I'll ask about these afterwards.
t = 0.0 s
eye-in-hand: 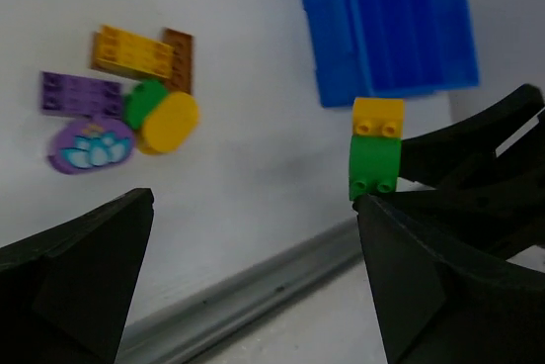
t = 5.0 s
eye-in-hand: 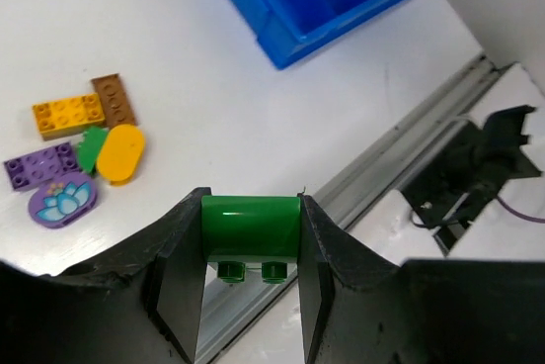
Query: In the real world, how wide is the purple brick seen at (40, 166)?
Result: 1.3 inches
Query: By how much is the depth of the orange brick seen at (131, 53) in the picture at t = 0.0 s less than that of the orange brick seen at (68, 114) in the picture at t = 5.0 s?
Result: 2.6 inches
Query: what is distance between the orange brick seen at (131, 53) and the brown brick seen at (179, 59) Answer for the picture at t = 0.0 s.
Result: 2.5 inches
